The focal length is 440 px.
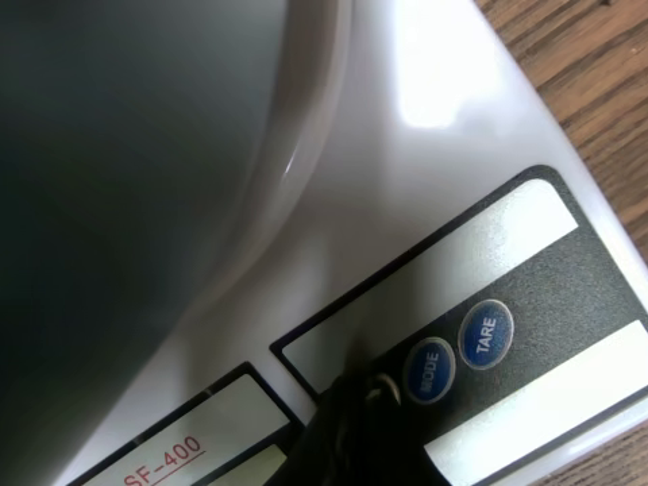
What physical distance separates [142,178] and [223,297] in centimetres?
3.1

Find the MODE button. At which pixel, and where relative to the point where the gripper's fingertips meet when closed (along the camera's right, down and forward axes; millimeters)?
[428,370], offset (14, -7, -3)

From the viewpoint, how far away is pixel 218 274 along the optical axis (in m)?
0.095

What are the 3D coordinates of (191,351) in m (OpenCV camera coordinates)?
(-0.029, 0.024, 0.099)

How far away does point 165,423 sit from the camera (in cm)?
10.3

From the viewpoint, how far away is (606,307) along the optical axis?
8.4 centimetres

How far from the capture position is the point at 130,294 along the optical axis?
10.0 cm

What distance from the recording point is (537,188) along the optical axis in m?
0.080

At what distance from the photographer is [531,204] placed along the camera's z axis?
8.1 cm

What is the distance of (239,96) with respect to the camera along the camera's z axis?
0.301ft

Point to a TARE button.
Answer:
(485, 332)

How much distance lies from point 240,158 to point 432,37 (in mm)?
44

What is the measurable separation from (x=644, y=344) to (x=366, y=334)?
2.28 inches

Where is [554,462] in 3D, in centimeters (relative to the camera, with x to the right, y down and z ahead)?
(5.2, 5.0, 9.4)

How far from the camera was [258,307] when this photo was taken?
0.309 ft

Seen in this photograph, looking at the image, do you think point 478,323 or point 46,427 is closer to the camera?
point 478,323

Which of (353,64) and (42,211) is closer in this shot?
(353,64)

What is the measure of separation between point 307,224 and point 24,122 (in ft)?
0.228
